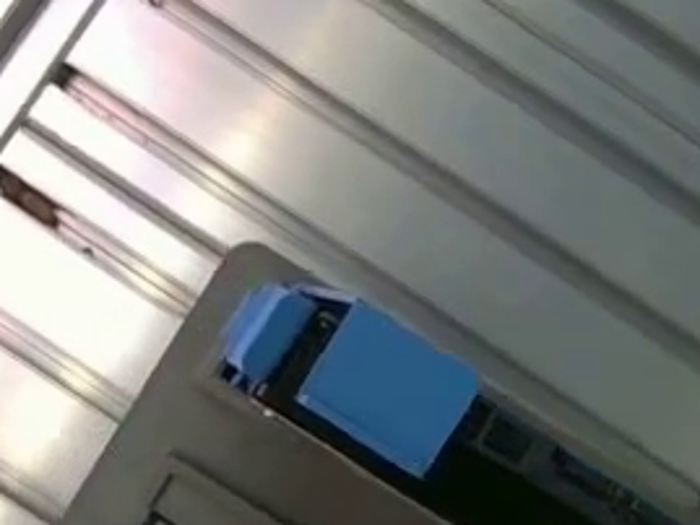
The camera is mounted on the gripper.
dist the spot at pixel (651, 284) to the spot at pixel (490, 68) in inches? ~3.5 in
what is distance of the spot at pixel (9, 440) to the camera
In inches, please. ~12.8 in
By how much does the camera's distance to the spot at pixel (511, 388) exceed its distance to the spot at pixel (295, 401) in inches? ~6.5 in
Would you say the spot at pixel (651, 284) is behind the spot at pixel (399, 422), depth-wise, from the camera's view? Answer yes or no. Yes
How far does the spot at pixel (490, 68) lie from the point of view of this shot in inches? ~13.9 in
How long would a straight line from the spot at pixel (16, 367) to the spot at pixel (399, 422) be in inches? ~7.5 in
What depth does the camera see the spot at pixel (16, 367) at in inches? ~12.9 in
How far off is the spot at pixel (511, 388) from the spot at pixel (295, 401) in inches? ~7.0 in
